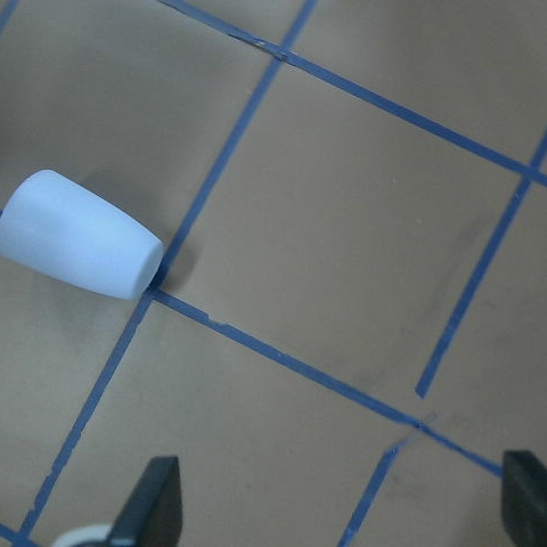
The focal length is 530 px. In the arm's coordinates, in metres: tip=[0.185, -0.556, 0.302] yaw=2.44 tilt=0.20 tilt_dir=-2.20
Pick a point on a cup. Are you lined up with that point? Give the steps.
Cup: pixel (57, 228)
Where the gripper would land: (321, 375)
Error right in the image ~ -0.203 m
Error up in the image ~ 0.122 m
Image right, in the arm's axes = (cos(yaw), sin(yaw)) = (cos(2.44), sin(2.44)) = (-0.764, 0.645)
Image up, in the arm's axes = (-sin(yaw), cos(yaw)) = (-0.645, -0.764)
Move = error right * image right + error up * image up = -0.203 * (-0.764, 0.645) + 0.122 * (-0.645, -0.764) = (0.076, -0.224) m
Goal = tip + move = (0.185, -0.556) + (0.076, -0.224) = (0.261, -0.780) m
Distance to move = sqrt(0.076**2 + (-0.224)**2) = 0.237 m
Lined up (within 0.02 m)? 0.237 >= 0.02, so no
